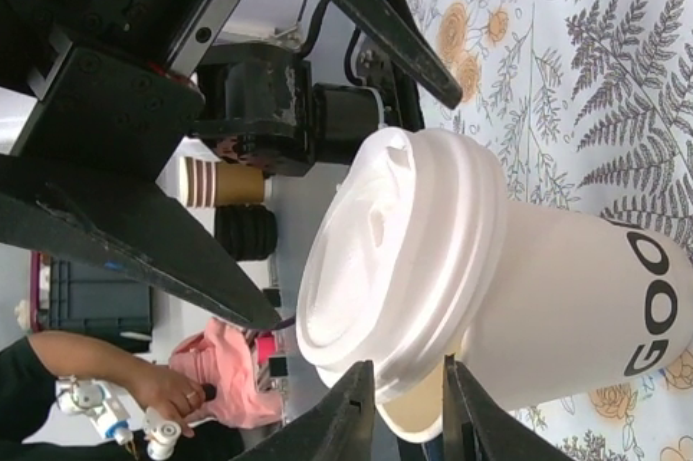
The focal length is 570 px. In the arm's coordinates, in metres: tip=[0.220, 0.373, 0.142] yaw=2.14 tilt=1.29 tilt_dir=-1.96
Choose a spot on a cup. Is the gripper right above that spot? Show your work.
Cup: at (554, 302)
Going straight down, the gripper lands at: (418, 372)
Error right in the image ~ -0.001 m
Error up in the image ~ 0.019 m
Image right, in the arm's axes = (cos(yaw), sin(yaw)) = (cos(2.14), sin(2.14)) = (-0.539, 0.842)
Image up, in the arm's axes = (-sin(yaw), cos(yaw)) = (-0.842, -0.539)
Move = error right * image right + error up * image up = -0.001 * (-0.539, 0.842) + 0.019 * (-0.842, -0.539) = (-0.015, -0.011) m
Target = tip + move = (0.220, 0.373) + (-0.015, -0.011) = (0.205, 0.362) m
Distance to move = sqrt((-0.015)**2 + (-0.011)**2) = 0.019 m
Lined up (within 0.02 m)? 0.019 < 0.02, so yes
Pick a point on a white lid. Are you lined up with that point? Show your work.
White lid: at (407, 244)
Going straight down, the gripper lands at: (418, 372)
Error right in the image ~ 0.001 m
Error up in the image ~ 0.034 m
Image right, in the arm's axes = (cos(yaw), sin(yaw)) = (cos(2.14), sin(2.14)) = (-0.539, 0.842)
Image up, in the arm's axes = (-sin(yaw), cos(yaw)) = (-0.842, -0.539)
Move = error right * image right + error up * image up = 0.001 * (-0.539, 0.842) + 0.034 * (-0.842, -0.539) = (-0.029, -0.017) m
Target = tip + move = (0.220, 0.373) + (-0.029, -0.017) = (0.191, 0.356) m
Distance to move = sqrt((-0.029)**2 + (-0.017)**2) = 0.034 m
Lined up (within 0.02 m)? 0.034 >= 0.02, so no
